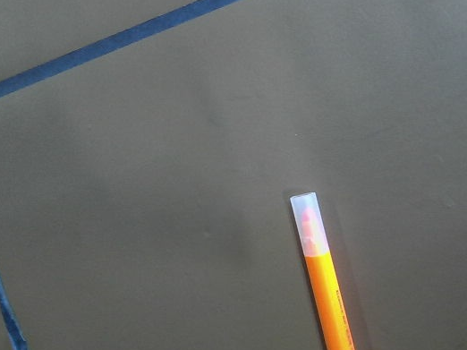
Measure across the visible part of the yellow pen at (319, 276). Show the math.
True span ≈ 1.5 cm
Edges: (310, 279), (334, 273)
Span in pixels = √((334 - 310)² + (279 - 273)²) = 25 px
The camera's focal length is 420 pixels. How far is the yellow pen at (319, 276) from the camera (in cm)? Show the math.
Distance = focal length · true span / span in pixels = 420 · 1.5 / 25 = 25.2 cm
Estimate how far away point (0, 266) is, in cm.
27.5
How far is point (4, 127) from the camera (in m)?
0.277
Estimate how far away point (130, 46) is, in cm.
27.2
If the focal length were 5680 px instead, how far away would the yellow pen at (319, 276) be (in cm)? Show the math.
Distance = focal length · true span / span in pixels = 5680 · 1.5 / 25 = 340.8 cm
